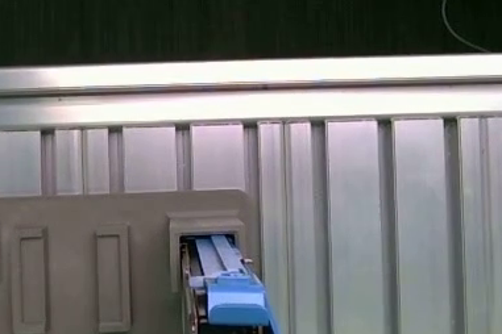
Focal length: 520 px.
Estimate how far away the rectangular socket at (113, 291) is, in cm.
28.9
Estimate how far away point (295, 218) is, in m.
0.306
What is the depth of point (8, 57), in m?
1.125
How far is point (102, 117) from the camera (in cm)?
30.5
